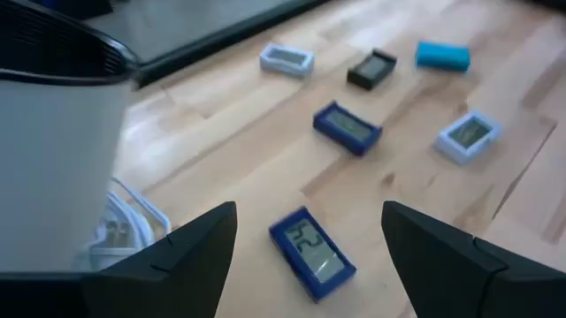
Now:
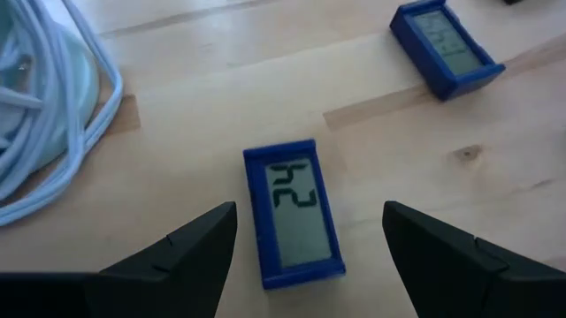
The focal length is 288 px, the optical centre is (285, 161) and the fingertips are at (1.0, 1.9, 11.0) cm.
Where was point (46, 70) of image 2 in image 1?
[133, 229]
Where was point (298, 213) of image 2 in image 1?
[315, 250]
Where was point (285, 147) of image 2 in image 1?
[290, 216]
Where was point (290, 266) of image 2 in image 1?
[325, 282]
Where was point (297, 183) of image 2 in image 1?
[306, 234]
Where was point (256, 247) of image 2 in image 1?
[298, 281]
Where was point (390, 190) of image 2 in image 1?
[359, 217]
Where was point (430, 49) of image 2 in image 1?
[341, 131]
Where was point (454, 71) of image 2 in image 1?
[359, 138]
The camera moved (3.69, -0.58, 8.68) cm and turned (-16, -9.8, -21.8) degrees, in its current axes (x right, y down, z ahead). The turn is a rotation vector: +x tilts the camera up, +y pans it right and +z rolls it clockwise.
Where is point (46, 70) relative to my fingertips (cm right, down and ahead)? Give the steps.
Same point in image 1: (133, 229)
Lens distortion: small
With the camera's turn undone = (133, 229) rotated by (16, 9.8, 21.8) degrees = (192, 99)
Shift in x = 192 - 46 = 146 px
Pixels from centre = 192 - 285 = -93 px
Depth = (focal length * move right - pixels from centre * move ahead) / shift = (288 * 3.69 - (-93) * 8.68) / 146 = (1062.72 - (-807.24)) / 146 = 1869.96 / 146 = 12.8 cm
Right of the camera ~ -10.8 cm
Down from the camera ~ -4.1 cm
From the fingertips = (right, down, depth) - fingertips = (-10.8, -4.1, 12.8) - (1.0, 1.9, 11.0) = (-11.8, -6.0, 1.8) cm
If I closed now, would that point be between the fingertips? no
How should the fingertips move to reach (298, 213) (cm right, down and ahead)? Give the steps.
Same point in image 1: (315, 250)
Lens distortion: small
With the camera's turn undone = (315, 250) rotated by (16, 9.8, 21.8) degrees = (343, 183)
Shift in x = 343 - 298 = 45 px
Pixels from centre = 343 - 285 = 58 px
Depth = (focal length * move right - pixels from centre * move ahead) / shift = (288 * 3.69 - 58 * 8.68) / 45 = (1062.72 - 503.44) / 45 = 559.28 / 45 = 12.4 cm
Right of the camera = (x - centre x) * depth / focal length = (298 - 285) * 12.4 / 288 = 0.6 cm
Down from the camera = (y - centre y) * depth / focal length = (213 - 161) * 12.4 / 288 = 2.2 cm
From the fingertips = (right, down, depth) - fingertips = (0.6, 2.2, 12.4) - (1.0, 1.9, 11.0) = (-0.4, 0.3, 1.4) cm
If I closed now, would that point be between the fingertips? maybe
